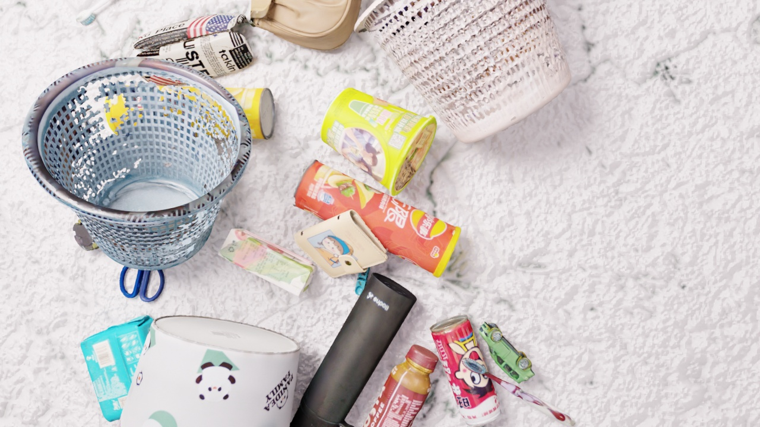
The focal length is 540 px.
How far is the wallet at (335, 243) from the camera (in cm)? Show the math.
Opposite edges: (294, 235), (387, 258)
Physical size across the line of sight ≈ 12.4 cm
Size in the image = √((387 - 294)² + (258 - 235)²) = 96 px
Distance = focal length · physical size / size in the image = 540 · 12.4 / 96 = 69.8 cm
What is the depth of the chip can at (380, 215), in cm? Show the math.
Opposite edges: (299, 182), (453, 252)
Physical size across the line of sight ≈ 22.1 cm
Size in the image = √((453 - 299)² + (252 - 182)²) = 169 px
Distance = focal length · physical size / size in the image = 540 · 22.1 / 169 = 70.6 cm
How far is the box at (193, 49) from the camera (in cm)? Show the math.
Opposite edges: (137, 55), (246, 41)
Physical size across the line of sight ≈ 15.2 cm
Size in the image = √((246 - 137)² + (55 - 41)²) = 110 px
Distance = focal length · physical size / size in the image = 540 · 15.2 / 110 = 74.6 cm
